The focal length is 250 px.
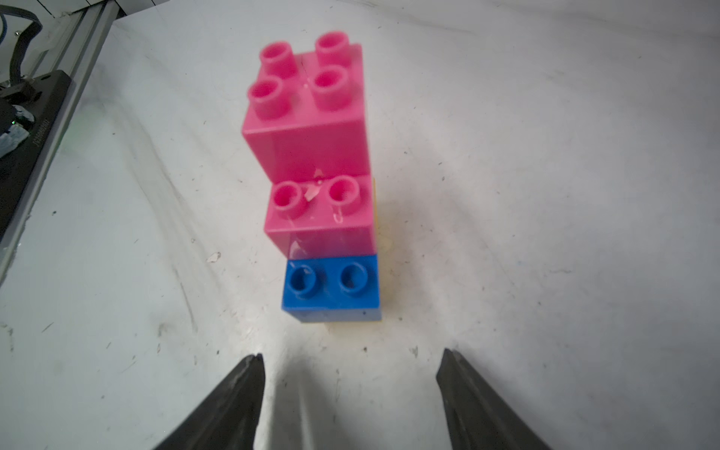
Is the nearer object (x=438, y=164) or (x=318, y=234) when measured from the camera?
(x=318, y=234)

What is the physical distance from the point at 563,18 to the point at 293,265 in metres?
0.27

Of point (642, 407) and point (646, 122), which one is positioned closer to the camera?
point (642, 407)

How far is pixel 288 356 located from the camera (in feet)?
0.36

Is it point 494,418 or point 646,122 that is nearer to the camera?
point 494,418

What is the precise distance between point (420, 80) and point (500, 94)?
0.176 feet

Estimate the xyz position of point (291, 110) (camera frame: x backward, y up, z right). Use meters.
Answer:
(-0.068, 0.029, -0.016)

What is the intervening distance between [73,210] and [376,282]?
222 millimetres

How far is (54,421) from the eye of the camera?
0.11 m

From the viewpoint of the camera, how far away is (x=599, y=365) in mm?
92

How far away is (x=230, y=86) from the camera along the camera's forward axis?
21.9cm

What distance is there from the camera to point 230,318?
0.398ft

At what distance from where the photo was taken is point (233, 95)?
0.694 feet

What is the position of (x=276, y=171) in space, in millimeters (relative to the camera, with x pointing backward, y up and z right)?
(-78, 16, -22)

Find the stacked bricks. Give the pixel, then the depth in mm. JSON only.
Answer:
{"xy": [319, 175], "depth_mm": 79}

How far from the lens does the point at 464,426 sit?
7.8 centimetres

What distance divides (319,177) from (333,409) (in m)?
0.08

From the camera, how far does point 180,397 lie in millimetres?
108
